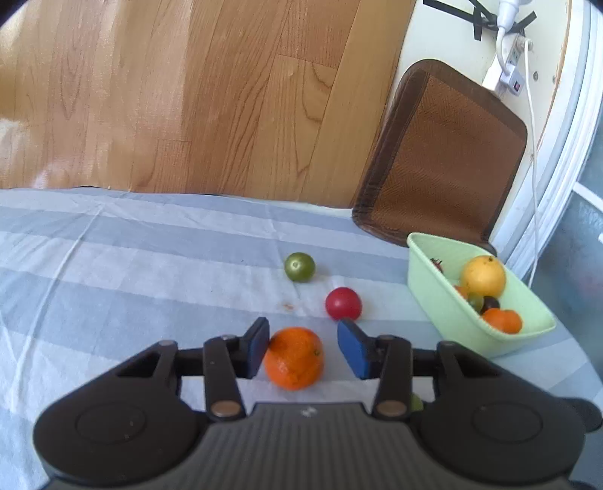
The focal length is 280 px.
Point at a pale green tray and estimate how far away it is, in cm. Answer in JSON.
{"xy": [449, 312], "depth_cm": 23.0}
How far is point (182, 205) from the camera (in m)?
0.339
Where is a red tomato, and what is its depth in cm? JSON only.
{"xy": [342, 303], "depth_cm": 21.6}
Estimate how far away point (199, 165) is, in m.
0.365
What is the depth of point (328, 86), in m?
0.339
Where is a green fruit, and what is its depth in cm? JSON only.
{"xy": [300, 266], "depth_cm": 24.8}
